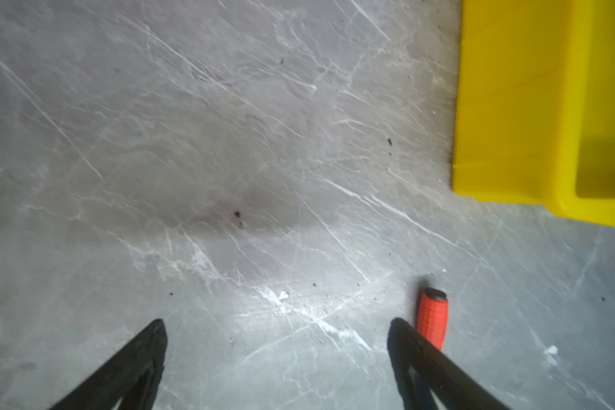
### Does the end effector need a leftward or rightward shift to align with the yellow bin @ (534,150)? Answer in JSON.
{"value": "right"}

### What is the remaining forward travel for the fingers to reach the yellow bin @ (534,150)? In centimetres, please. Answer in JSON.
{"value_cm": 6.6}

